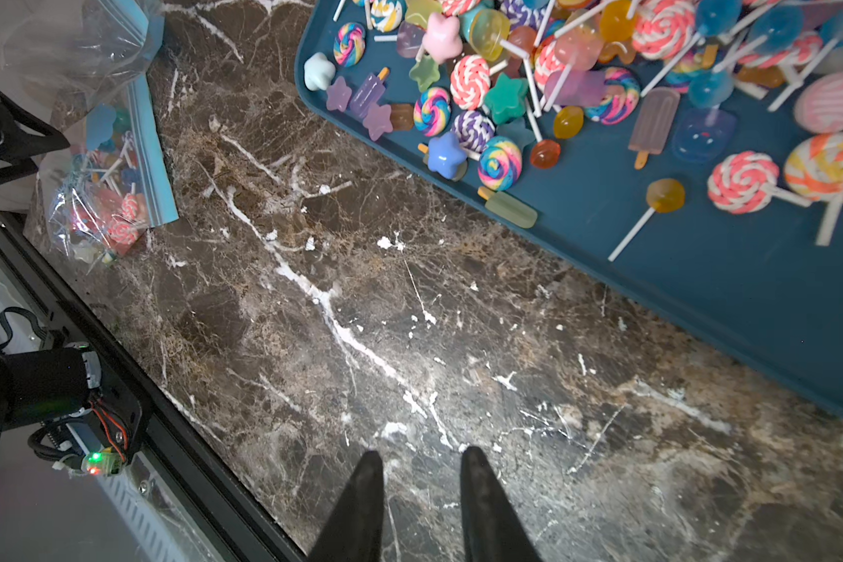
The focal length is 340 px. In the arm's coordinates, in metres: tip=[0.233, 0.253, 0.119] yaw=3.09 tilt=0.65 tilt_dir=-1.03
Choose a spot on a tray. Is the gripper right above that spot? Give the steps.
Tray: at (721, 299)
Where the gripper would land: (495, 380)
Gap right in the image ~ 0.103 m
Gap up in the image ~ 0.045 m
Image right, in the arm's axes = (cos(yaw), sin(yaw)) = (cos(3.09), sin(3.09)) = (-0.999, 0.052)
Image up, in the arm's axes = (-sin(yaw), cos(yaw)) = (-0.052, -0.999)
Move = gap right * image right + gap up * image up = 0.103 * (-0.999, 0.052) + 0.045 * (-0.052, -0.999) = (-0.105, -0.040) m
New position = tip + move = (0.233, 0.253) + (-0.105, -0.040) = (0.128, 0.213) m
Distance to move = sqrt((-0.105)**2 + (-0.040)**2) = 0.112 m
Lined up (within 0.02 m)? 0.112 >= 0.02, so no
